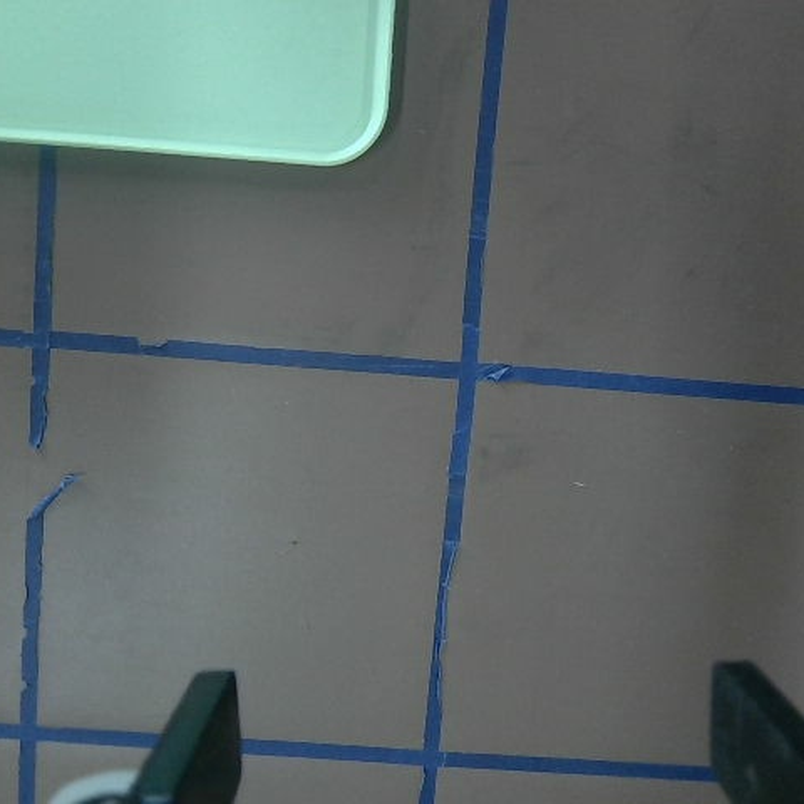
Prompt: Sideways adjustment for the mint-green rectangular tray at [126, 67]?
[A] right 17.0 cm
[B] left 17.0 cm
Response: [B] left 17.0 cm

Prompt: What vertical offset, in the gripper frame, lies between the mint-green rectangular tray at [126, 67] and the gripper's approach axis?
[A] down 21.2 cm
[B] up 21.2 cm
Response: [B] up 21.2 cm

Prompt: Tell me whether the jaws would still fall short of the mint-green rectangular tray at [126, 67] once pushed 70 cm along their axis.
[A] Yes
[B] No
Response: [B] No

